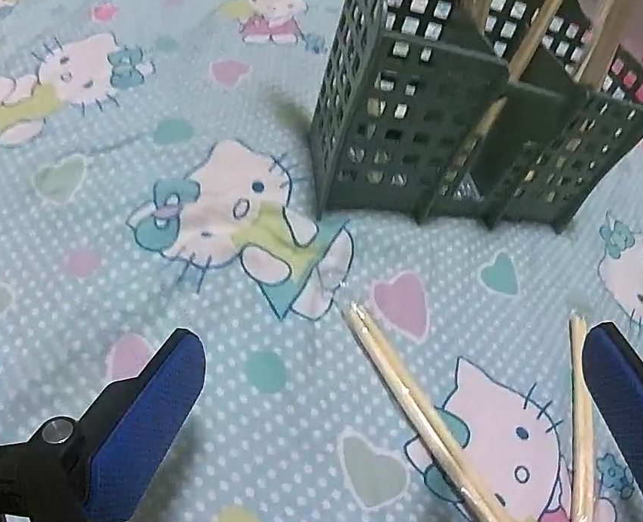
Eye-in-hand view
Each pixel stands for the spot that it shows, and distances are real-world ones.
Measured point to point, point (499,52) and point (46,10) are 35.1 centimetres apart.
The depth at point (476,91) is 18.8 centimetres.
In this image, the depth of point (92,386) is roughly 16.1 centimetres.
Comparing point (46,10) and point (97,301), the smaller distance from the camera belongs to point (97,301).
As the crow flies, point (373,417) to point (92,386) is 11.3 centimetres.
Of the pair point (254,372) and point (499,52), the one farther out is point (499,52).
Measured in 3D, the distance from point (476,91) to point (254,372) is 15.3 centimetres.
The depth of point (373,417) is 18.4 centimetres.
